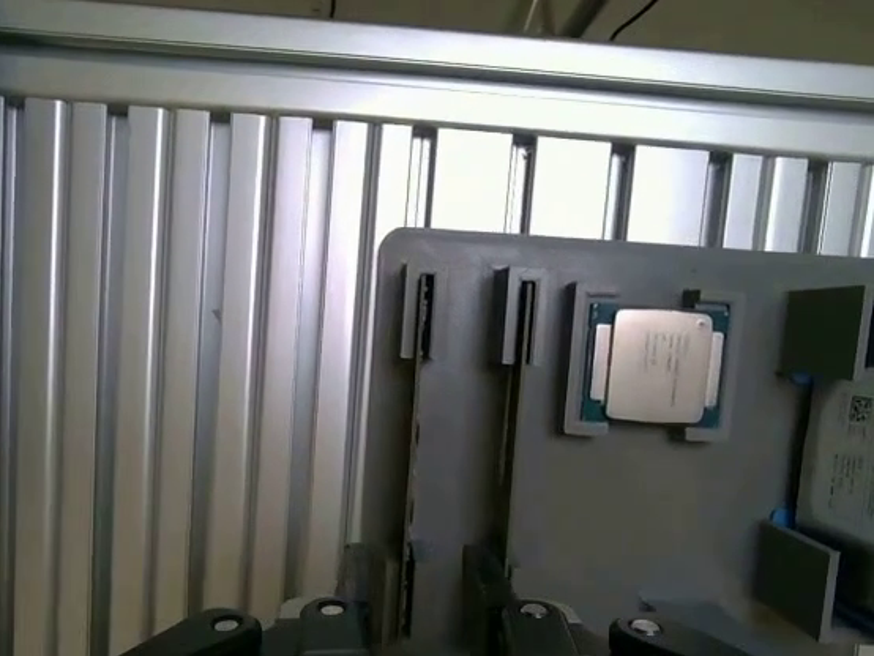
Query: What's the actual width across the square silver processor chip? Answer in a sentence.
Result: I'd say 38mm.
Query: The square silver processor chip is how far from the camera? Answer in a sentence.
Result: I'd estimate 231mm.
